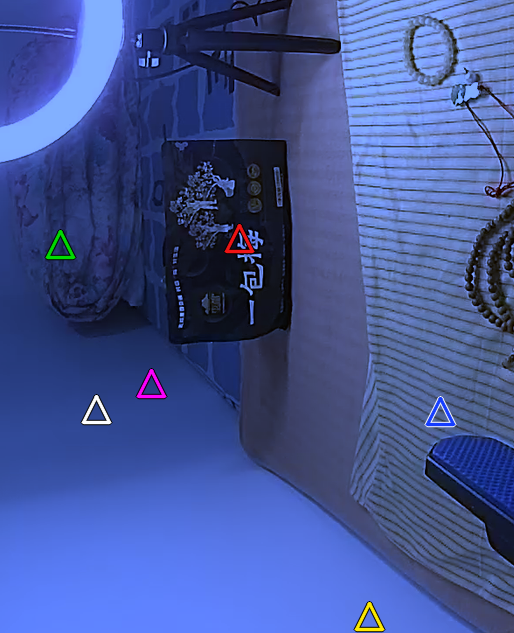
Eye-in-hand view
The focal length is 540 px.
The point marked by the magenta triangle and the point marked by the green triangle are 0.434 metres apart.
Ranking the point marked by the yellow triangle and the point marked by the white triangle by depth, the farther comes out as the point marked by the white triangle.
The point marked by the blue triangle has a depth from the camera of 0.444 metres.
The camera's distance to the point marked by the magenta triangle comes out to 1.048 metres.
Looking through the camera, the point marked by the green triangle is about 1.223 metres away.
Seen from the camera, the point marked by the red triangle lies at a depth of 0.621 metres.
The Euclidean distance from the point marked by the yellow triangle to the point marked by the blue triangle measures 0.237 metres.
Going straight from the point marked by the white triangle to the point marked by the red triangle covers 0.492 metres.
